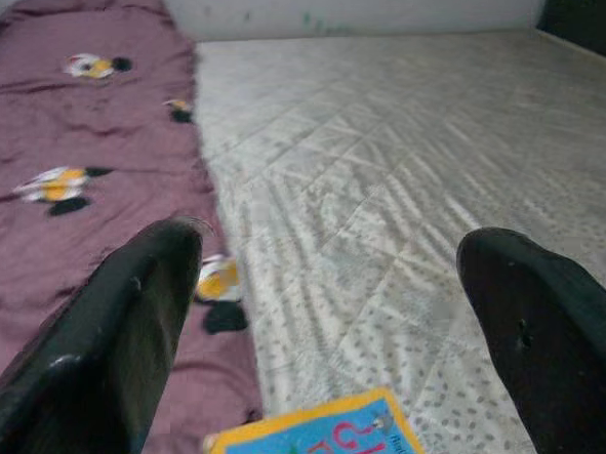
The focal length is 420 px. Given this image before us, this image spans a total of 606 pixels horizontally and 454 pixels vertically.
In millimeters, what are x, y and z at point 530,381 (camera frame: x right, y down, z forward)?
(41, 28, 75)

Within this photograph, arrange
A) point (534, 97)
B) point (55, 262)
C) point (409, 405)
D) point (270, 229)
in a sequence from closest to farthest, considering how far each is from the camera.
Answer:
point (409, 405), point (55, 262), point (270, 229), point (534, 97)

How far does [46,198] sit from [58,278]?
18.4 cm

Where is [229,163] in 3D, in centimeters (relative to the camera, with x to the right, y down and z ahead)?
(-12.8, -11.0, 72.7)

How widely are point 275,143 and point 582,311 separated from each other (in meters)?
0.747

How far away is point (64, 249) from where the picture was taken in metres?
0.527

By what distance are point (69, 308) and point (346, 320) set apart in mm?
435

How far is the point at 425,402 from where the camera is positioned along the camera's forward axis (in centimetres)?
40.9

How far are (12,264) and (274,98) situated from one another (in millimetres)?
615

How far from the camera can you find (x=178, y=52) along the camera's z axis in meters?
1.017

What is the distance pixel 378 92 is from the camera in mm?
983

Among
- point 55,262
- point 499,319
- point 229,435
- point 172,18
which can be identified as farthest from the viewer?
point 172,18

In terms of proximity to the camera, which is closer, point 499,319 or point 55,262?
point 499,319

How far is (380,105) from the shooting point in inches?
36.67

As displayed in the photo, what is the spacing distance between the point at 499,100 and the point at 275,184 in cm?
63.6

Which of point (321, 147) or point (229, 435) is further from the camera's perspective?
point (321, 147)

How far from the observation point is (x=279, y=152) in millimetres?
761

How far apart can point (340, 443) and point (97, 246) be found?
0.376 meters

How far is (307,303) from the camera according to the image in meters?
0.498

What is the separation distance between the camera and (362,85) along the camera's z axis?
3.321ft

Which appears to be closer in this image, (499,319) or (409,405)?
(499,319)

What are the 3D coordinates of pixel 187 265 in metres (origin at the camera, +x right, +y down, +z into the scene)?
(-0.026, 0.009, 0.094)

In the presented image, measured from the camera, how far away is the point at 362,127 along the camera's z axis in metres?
0.845
